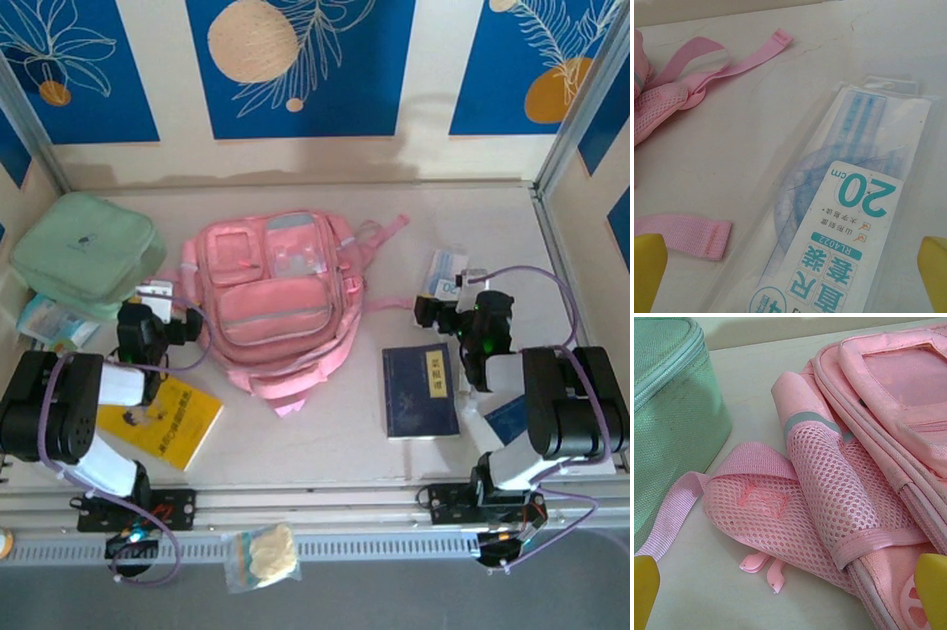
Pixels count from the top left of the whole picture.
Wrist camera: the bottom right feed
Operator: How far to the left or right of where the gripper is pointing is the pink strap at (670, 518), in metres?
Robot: 0.078 to the left
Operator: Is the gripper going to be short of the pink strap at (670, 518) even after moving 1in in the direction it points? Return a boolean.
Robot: true
